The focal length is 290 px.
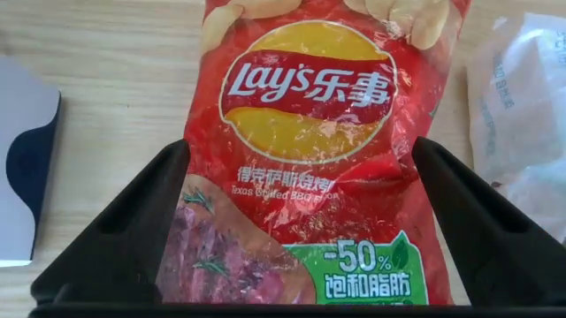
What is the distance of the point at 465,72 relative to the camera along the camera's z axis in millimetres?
219

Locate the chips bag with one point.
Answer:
(309, 105)

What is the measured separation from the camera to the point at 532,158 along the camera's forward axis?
16.2 centimetres

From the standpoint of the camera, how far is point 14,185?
159 millimetres

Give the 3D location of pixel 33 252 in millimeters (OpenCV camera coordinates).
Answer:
(-142, 51, 166)

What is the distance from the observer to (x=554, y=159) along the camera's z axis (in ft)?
0.502

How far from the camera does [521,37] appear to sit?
6.93 inches

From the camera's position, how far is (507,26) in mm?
185

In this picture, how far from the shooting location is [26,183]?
0.535ft

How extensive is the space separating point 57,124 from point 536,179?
287 millimetres

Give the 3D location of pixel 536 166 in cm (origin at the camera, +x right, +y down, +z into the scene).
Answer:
(14.2, 0.2, 15.9)

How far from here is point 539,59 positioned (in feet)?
0.554
